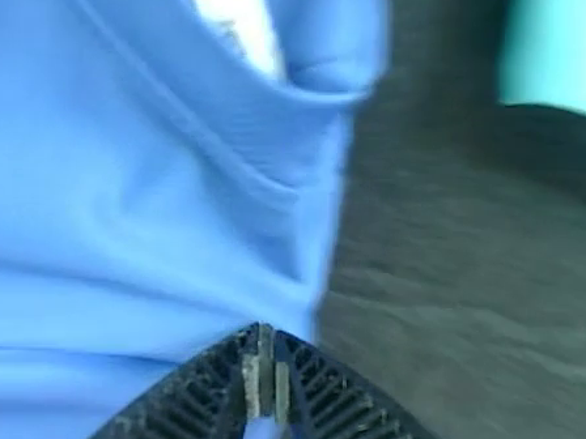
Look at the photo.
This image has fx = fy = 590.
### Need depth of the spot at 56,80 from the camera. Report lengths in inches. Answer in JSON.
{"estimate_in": 5}

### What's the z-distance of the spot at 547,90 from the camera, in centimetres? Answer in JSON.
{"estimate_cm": 11}

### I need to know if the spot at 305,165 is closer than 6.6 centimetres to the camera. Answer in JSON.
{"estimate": false}

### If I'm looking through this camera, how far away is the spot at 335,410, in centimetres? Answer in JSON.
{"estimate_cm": 10}

